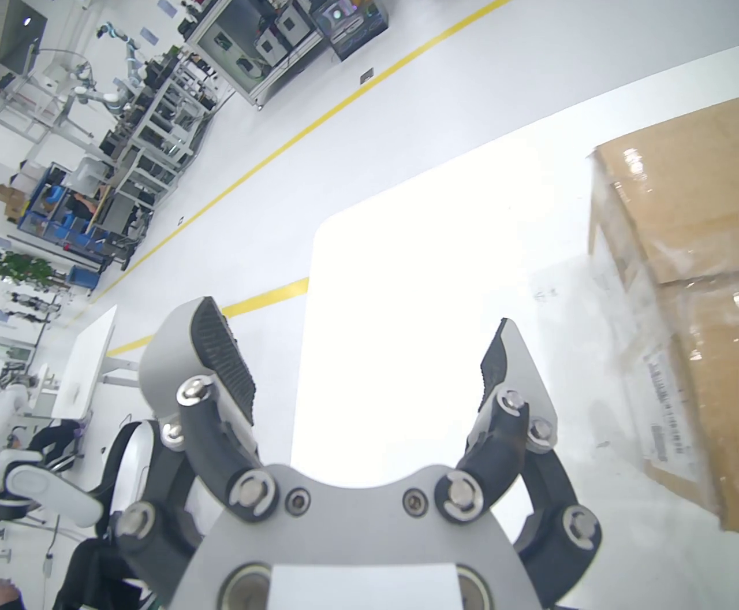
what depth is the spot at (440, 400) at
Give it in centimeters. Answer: 36 cm.
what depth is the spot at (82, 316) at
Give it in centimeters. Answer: 484 cm.
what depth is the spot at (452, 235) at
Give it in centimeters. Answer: 42 cm.
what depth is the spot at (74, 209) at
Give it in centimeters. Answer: 409 cm.
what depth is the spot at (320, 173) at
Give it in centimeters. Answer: 185 cm.
